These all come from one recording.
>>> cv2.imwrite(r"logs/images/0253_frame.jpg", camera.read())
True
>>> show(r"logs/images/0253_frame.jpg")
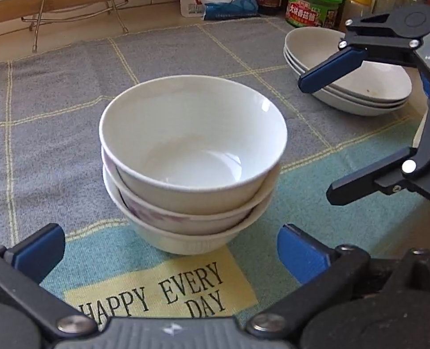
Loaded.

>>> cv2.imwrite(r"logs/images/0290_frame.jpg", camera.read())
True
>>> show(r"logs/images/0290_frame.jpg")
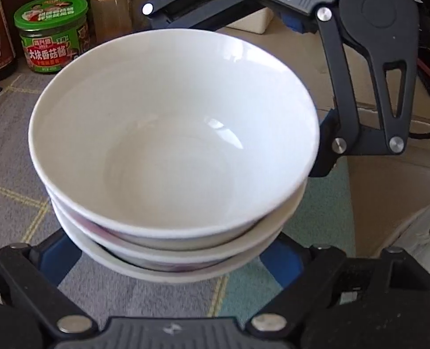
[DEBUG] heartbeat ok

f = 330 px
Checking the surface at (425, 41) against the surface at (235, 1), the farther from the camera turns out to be the surface at (425, 41).
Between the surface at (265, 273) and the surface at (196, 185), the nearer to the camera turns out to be the surface at (196, 185).
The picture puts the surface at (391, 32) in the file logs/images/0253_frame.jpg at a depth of 20.0 centimetres.
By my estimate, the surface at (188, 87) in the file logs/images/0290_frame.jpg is 15.7 centimetres from the camera.
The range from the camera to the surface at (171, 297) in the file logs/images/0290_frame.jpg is 21.3 centimetres.
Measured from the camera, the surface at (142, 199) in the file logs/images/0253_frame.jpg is 16.3 centimetres away.
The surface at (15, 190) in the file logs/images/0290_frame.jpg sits 25.8 centimetres from the camera.
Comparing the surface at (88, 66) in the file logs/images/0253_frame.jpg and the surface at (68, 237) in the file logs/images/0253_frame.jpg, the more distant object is the surface at (88, 66) in the file logs/images/0253_frame.jpg.
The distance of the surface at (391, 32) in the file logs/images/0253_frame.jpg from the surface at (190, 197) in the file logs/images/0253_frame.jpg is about 18.6 centimetres.
